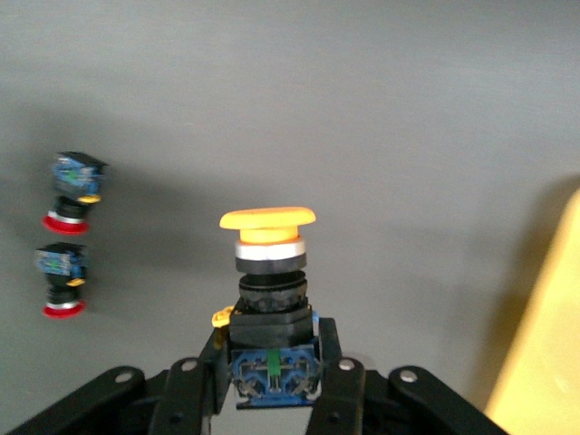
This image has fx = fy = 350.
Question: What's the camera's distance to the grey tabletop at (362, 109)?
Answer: It's roughly 30.5 centimeters from the lens.

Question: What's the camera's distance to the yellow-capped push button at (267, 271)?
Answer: It's roughly 13.1 centimeters from the lens.

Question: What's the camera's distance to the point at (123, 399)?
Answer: It's roughly 10.2 centimeters from the lens.

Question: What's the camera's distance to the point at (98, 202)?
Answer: It's roughly 36.5 centimeters from the lens.

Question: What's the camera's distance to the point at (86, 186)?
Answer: It's roughly 33.6 centimeters from the lens.

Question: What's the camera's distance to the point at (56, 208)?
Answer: It's roughly 34.4 centimeters from the lens.

